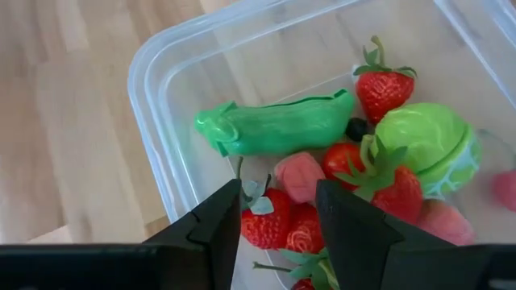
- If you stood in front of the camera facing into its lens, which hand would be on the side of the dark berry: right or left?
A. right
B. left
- B.
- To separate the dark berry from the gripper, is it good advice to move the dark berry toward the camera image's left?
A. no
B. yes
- A.
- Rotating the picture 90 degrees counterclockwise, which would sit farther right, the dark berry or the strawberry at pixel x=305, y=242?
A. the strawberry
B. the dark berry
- A.
